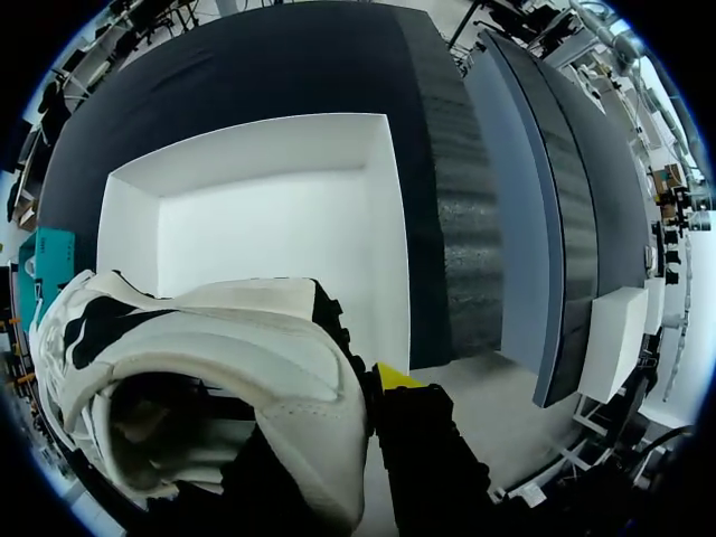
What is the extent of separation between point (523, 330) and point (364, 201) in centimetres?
57.9

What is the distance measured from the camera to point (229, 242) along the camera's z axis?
0.319 metres

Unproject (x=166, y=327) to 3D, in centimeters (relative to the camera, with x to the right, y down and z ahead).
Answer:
(-8.0, 2.2, 7.4)

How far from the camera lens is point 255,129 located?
196 millimetres

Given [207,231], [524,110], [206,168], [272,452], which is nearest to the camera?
[272,452]

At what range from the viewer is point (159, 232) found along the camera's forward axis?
301 millimetres

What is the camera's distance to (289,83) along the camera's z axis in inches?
12.71

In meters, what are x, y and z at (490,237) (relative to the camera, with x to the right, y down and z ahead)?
(0.240, -0.065, 0.370)

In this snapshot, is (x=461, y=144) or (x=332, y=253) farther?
(x=461, y=144)

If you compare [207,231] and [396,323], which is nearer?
[396,323]

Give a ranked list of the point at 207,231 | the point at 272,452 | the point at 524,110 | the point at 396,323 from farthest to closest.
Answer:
1. the point at 524,110
2. the point at 207,231
3. the point at 396,323
4. the point at 272,452

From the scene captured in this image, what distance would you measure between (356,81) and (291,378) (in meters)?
0.482

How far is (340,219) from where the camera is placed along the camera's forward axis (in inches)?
13.24

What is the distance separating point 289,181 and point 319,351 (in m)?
0.308

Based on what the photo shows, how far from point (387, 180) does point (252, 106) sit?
0.324 metres

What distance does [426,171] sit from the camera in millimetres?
353

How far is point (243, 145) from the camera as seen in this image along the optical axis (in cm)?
22.4

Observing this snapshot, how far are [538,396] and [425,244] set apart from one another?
57.6 centimetres

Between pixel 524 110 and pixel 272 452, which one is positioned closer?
pixel 272 452

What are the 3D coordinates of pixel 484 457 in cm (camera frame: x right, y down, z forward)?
(106.3, 150.8, 128.7)

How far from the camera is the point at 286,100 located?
32.4cm

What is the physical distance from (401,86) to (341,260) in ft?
1.188

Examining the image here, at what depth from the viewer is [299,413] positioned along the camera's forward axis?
2.42 inches
